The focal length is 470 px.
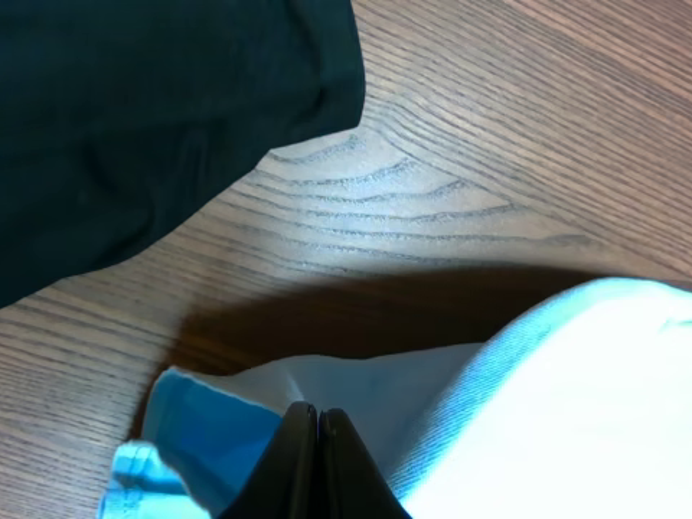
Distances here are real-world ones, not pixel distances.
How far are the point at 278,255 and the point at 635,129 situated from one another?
0.210 metres

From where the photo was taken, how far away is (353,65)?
212 mm

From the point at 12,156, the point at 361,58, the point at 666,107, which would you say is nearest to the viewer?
the point at 12,156

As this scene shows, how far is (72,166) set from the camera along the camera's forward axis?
0.614ft

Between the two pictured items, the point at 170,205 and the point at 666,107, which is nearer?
the point at 170,205

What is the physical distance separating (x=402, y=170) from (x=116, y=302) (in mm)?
157

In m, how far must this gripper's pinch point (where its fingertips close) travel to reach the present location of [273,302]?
0.148

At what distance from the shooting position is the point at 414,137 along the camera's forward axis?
241mm

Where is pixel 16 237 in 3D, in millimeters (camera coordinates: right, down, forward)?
(-138, -9, 188)

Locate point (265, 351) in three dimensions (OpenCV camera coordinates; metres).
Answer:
(-0.042, 0.048, 0.242)

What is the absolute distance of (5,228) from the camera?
0.186 metres

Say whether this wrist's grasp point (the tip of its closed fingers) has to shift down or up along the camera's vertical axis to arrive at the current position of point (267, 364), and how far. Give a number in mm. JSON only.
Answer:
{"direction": "down", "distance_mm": 21}

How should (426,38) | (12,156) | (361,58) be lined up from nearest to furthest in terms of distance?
(12,156) < (361,58) < (426,38)

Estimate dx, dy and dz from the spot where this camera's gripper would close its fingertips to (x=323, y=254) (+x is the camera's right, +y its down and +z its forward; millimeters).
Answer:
(-6, -36, 146)

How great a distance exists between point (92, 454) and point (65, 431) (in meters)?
0.018

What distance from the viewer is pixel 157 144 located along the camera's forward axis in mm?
194

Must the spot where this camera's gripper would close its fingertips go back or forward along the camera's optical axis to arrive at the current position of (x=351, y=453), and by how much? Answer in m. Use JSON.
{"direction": "back", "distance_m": 0.024}

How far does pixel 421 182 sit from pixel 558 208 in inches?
3.23

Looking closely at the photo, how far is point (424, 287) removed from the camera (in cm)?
25.6

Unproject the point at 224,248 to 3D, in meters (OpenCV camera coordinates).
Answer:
(-0.060, -0.005, 0.229)

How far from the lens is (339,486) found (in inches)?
2.46

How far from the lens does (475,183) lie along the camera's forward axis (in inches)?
9.94

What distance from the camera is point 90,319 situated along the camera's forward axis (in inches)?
8.67

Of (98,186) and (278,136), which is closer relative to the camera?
(98,186)

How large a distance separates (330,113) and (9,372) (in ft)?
0.650

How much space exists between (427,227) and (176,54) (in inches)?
5.72

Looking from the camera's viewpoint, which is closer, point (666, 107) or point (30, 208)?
point (30, 208)
